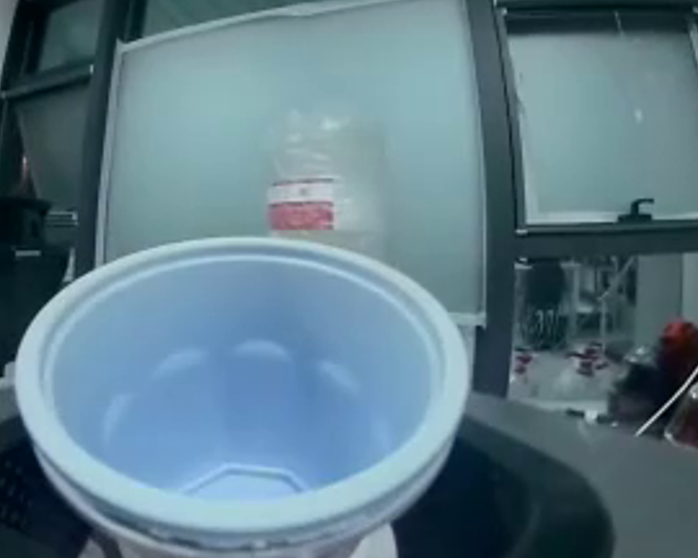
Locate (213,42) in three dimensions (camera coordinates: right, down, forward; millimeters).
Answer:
(-552, -1013, 1400)

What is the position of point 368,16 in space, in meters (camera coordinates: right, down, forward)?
(0.119, -0.979, 1.294)

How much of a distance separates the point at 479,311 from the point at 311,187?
32.90 inches

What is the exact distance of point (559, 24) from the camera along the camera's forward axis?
1184 mm

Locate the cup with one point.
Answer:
(246, 404)

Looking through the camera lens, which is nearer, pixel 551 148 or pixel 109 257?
pixel 551 148

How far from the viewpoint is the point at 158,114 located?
1472 mm

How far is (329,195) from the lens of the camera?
2.386 feet

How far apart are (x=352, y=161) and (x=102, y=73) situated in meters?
1.513

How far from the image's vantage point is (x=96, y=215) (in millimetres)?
1515

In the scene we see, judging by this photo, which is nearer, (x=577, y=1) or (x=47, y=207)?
(x=47, y=207)

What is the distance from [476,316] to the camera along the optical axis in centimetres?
133.3

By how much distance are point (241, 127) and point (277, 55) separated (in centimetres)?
33.3

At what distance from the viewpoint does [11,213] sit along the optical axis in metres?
0.805

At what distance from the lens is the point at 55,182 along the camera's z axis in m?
1.645

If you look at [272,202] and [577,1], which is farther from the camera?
[577,1]

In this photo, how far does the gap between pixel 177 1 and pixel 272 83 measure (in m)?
0.826

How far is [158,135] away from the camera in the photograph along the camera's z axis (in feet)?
4.862
